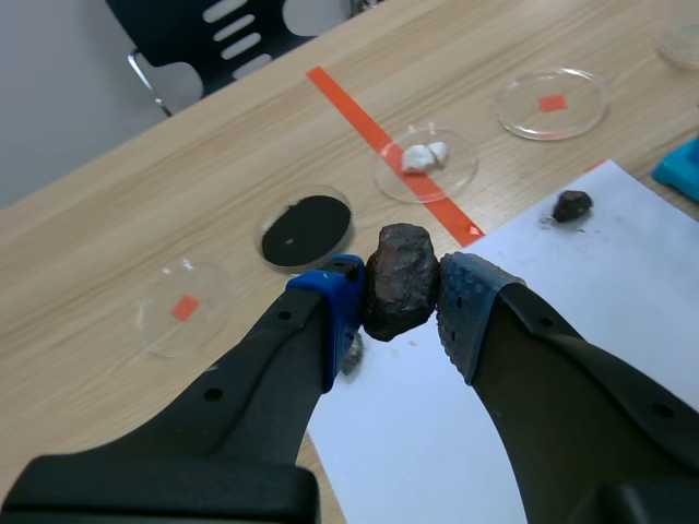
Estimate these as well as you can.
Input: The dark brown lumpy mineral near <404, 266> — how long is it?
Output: 3.6 centimetres.
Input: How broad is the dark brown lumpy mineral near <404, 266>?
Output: 2.4 centimetres.
